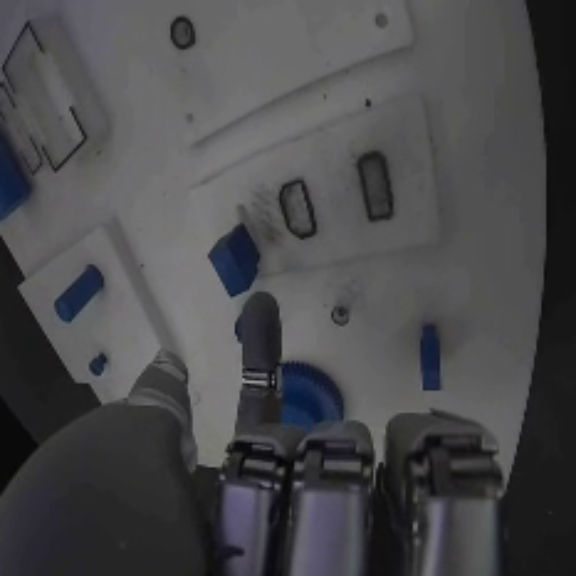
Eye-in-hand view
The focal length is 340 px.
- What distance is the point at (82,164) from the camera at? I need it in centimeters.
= 18.6
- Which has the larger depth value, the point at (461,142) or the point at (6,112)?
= point at (6,112)
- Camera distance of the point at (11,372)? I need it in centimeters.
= 37.2
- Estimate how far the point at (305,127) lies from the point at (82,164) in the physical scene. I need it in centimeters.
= 13.9
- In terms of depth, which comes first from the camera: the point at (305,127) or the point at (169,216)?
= point at (305,127)
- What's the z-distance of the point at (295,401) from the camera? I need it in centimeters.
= 20.3
